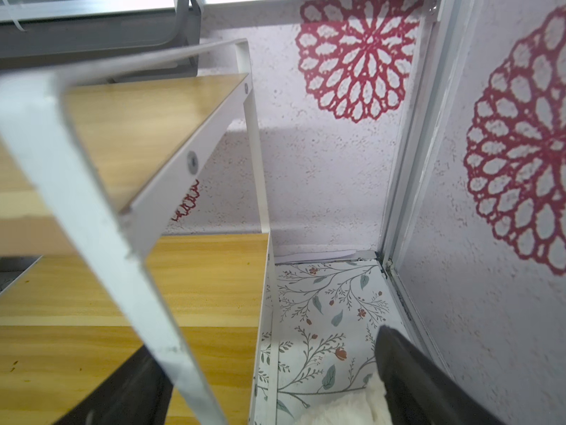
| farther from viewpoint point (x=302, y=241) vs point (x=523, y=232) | Point (x=302, y=241). |
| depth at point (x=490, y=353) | 12 inches. |
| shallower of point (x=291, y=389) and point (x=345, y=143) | Point (x=291, y=389). |
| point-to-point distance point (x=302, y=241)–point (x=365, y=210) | 6 inches. |
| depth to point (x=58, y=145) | 2 inches. |
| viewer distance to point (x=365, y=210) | 19 inches. |
